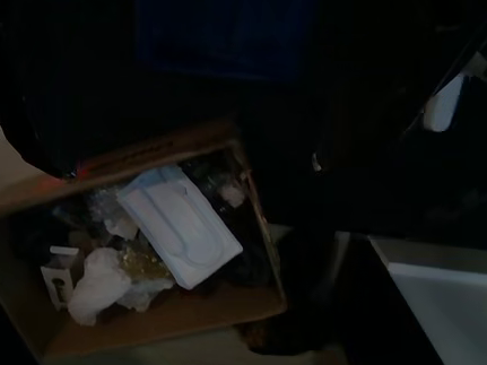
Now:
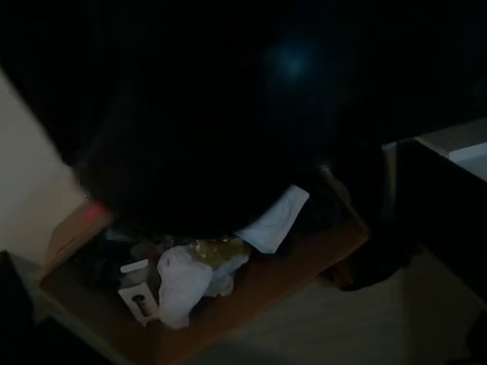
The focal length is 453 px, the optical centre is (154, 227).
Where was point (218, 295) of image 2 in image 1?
[133, 308]
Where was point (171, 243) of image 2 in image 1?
[105, 243]
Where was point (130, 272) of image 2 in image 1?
[59, 255]
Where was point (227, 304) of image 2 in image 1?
[137, 320]
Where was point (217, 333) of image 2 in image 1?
[115, 343]
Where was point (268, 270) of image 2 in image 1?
[187, 304]
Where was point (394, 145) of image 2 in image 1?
[348, 236]
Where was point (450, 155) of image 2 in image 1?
[389, 265]
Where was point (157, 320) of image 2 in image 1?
[66, 309]
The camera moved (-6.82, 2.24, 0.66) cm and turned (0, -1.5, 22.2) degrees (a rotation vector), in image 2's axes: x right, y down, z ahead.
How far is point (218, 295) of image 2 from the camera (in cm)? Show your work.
In image 1: (133, 308)
Lens distortion: small
Corrected for the turn = (133, 308) rotated by (0, 1.5, -22.2) degrees = (177, 308)
Disparity in x = 177 - 218 = -41 px
Pixels from centre = 177 - 154 = 23 px
Depth = (focal length * move right - pixels from centre * move ahead) / disparity = (453 * (-6.82) - 23 * 0.66) / (-41) = (-3089.46 - 15.18) / (-41) = -3104.64 / (-41) = 75.7 cm
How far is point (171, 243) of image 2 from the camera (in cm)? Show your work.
In image 1: (105, 243)
Lens distortion: small
Corrected for the turn = (105, 243) rotated by (0, 1.5, -22.2) degrees = (126, 258)
Disparity in x = 126 - 171 = -45 px
Pixels from centre = 126 - 154 = -28 px
Depth = (focal length * move right - pixels from centre * move ahead) / disparity = (453 * (-6.82) - (-28) * 0.66) / (-45) = (-3089.46 - (-18.48)) / (-45) = -3070.98 / (-45) = 68.2 cm
